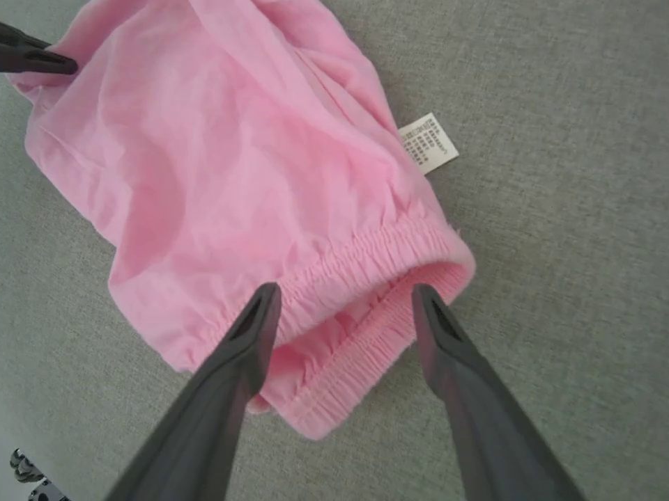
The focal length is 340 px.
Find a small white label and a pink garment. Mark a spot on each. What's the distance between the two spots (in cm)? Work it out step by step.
Small white label: pixel (429, 143), depth ≈ 16.0 cm
Pink garment: pixel (237, 175), depth ≈ 16.9 cm
Gap in the image plane ≈ 9.3 cm
Depth gap = 16.9 − 16.0 = 0.9 cm
Straight-line distance = √(gap in the image plane² + depth gap²) = √(9.3² + 0.9²) = 9.3 cm
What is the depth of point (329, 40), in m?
0.17
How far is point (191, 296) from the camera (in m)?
0.15
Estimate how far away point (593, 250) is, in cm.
13.7
